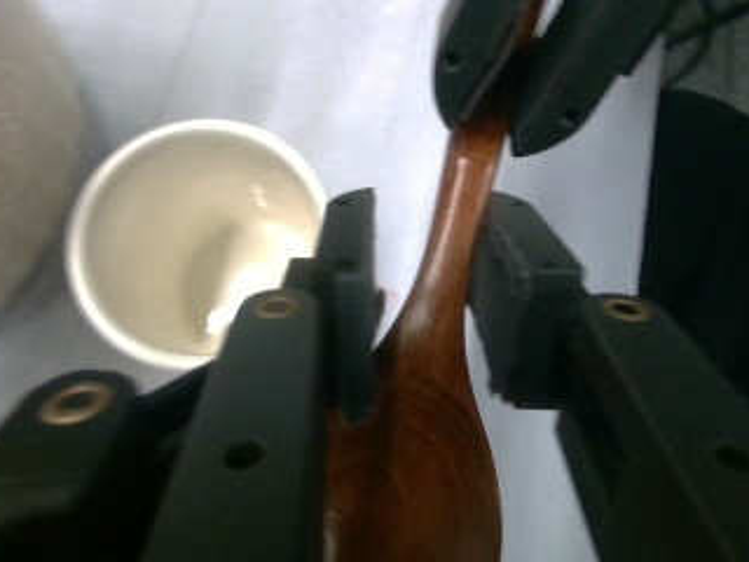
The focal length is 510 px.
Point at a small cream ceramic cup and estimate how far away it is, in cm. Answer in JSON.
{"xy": [190, 235], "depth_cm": 16.8}
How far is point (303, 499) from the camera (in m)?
0.049
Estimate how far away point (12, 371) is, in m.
0.178
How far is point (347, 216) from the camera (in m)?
0.095
